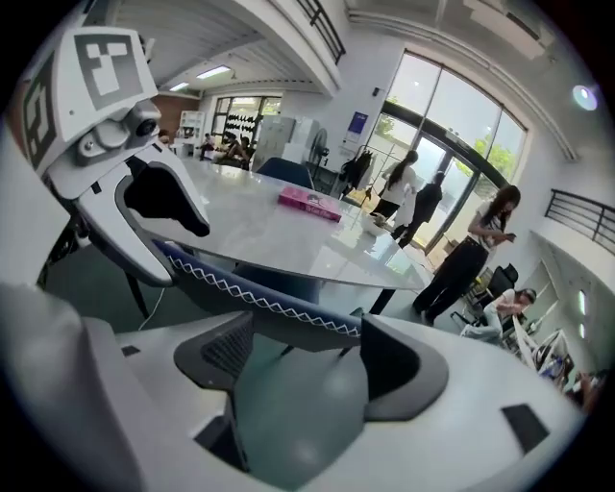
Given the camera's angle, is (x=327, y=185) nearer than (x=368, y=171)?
No

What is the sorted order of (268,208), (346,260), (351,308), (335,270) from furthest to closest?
1. (351,308)
2. (268,208)
3. (346,260)
4. (335,270)

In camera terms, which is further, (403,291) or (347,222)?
(403,291)

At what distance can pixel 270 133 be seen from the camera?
114.01 inches

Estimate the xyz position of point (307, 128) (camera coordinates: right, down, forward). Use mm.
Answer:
(-3, -2511, 2629)

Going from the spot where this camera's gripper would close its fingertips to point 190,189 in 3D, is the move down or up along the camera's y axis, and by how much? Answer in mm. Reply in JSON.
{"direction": "up", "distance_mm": 112}

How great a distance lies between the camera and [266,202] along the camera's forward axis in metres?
0.470

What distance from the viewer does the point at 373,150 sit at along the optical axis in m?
2.680

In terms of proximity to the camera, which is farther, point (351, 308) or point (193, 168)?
point (351, 308)

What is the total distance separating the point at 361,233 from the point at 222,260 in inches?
42.18

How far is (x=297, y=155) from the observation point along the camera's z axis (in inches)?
112.54

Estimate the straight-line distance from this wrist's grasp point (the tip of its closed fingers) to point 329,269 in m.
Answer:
0.205

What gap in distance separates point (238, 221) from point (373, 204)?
3.413 m

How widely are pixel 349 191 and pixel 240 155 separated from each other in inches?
103.93

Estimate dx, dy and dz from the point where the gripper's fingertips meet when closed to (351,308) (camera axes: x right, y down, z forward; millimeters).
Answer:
(373, 494, 1038)

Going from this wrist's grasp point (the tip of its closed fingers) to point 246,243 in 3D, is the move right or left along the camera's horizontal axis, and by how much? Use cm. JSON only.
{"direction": "left", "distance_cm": 11.8}

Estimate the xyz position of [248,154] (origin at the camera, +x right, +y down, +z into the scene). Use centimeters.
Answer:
(-143.3, -217.5, 300.5)

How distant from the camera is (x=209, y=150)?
12.427 ft

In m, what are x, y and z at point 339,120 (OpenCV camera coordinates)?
(0.690, -2.714, 2.556)

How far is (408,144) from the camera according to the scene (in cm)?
234.9

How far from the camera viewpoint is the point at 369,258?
1.339 feet

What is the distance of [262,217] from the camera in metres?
0.382

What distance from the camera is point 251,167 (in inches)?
136.55

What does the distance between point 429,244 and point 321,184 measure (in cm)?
295.2

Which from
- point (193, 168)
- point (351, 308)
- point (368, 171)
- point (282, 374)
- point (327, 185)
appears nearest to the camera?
point (193, 168)

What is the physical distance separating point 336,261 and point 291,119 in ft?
11.909

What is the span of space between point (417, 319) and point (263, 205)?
1838mm
